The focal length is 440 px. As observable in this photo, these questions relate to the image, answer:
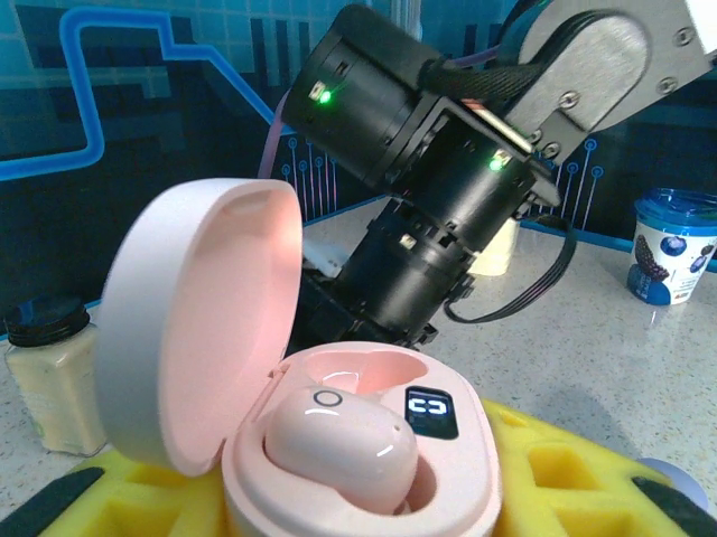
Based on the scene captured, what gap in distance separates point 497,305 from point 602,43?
0.354 meters

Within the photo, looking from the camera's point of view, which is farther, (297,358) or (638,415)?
(638,415)

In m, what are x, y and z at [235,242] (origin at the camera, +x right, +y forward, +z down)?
(-0.020, 0.073, -0.004)

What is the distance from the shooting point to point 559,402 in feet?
1.134

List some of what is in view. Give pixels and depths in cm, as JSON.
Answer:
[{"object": "lid", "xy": [202, 324], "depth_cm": 6.2}, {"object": "open pink charging case", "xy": [465, 453], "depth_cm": 6.1}, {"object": "small lit display", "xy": [431, 412], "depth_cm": 7.0}]

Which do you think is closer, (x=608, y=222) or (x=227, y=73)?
(x=227, y=73)

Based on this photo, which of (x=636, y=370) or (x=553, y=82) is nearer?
(x=553, y=82)

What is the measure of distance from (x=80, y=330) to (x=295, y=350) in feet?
0.502

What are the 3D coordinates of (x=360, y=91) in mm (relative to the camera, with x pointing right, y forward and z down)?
(1, 193, -79)

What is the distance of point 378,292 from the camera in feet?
0.709

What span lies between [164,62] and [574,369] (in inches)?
21.52

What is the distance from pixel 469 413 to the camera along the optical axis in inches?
2.81

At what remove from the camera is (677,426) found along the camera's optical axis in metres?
0.321

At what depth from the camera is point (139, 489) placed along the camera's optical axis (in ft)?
0.186

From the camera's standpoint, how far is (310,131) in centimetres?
20.4

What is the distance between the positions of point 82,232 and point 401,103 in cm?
44.4

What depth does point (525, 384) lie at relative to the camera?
1.197 ft

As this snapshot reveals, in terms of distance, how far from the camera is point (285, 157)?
683 mm
